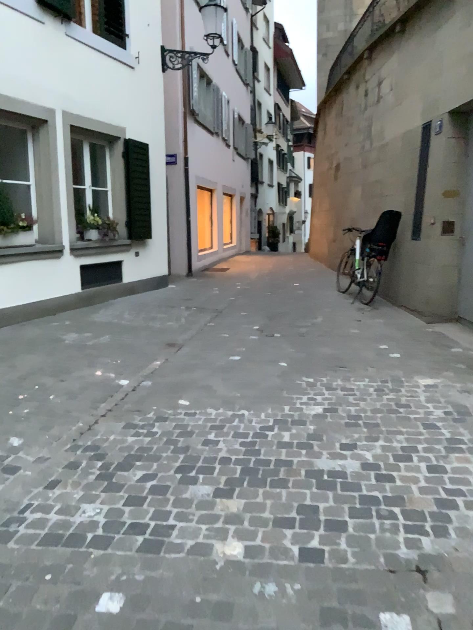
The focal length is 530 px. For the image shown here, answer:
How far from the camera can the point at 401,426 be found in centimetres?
318

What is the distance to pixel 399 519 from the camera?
7.33 feet

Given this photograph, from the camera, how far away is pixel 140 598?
1832mm

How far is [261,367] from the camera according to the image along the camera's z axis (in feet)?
14.9

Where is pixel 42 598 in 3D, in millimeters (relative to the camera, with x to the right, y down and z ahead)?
(-683, 1024, 1856)

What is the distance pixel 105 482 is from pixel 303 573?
115cm

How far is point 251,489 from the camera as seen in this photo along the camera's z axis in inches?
99.6

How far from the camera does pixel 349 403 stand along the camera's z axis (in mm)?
3598

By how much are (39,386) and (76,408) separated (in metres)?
0.57

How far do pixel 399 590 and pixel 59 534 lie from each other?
137 centimetres

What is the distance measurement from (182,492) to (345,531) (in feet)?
2.61

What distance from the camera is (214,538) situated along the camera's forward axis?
85.0 inches

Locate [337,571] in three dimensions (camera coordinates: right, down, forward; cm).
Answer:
(37, 97, 193)

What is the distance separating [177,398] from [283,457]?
119 cm

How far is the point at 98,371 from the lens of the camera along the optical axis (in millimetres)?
4422

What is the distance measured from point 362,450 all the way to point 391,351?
2.11m

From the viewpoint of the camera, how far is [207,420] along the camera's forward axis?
3395 millimetres

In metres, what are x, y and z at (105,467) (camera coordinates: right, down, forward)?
(-0.69, 0.85, 2.79)
